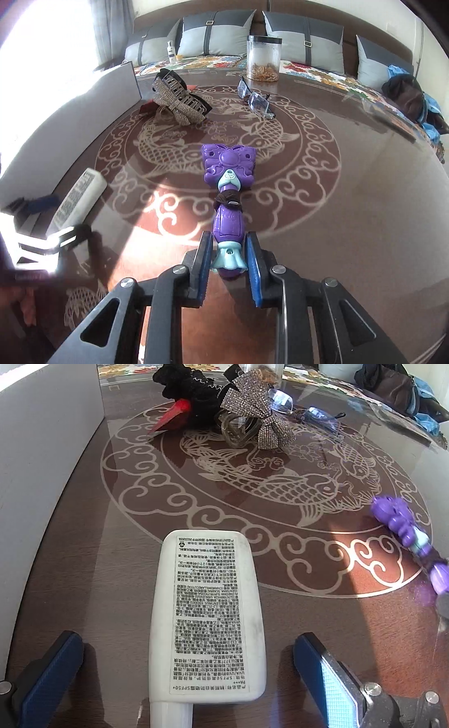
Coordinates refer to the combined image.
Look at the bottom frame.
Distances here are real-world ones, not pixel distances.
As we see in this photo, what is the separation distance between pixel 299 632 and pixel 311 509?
0.315 ft

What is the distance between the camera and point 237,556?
122mm

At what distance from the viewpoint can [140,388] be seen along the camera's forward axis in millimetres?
337

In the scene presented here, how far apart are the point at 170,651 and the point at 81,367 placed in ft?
0.810

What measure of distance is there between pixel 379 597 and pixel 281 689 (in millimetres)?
90

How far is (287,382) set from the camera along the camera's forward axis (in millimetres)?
452

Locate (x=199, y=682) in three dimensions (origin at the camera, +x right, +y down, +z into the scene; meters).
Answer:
(-0.008, 0.050, 0.083)

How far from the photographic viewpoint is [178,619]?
9.8 centimetres

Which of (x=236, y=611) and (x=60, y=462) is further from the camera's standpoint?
(x=60, y=462)

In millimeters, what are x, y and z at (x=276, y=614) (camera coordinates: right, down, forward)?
(28, 35, 125)

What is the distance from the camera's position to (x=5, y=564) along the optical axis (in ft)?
0.296

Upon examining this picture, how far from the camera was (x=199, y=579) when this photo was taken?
11.1 cm

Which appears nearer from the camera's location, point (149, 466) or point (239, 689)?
point (239, 689)

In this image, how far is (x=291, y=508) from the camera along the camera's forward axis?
176 millimetres

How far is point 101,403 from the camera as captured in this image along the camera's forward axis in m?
0.238

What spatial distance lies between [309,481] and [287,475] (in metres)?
0.019

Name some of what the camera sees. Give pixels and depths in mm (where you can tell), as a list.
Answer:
- purple toy wand [405, 529]
- white bottle [207, 619]: 100 mm
- rhinestone bow hair clip [254, 403]: 183 mm

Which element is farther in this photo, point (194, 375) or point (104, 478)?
point (194, 375)
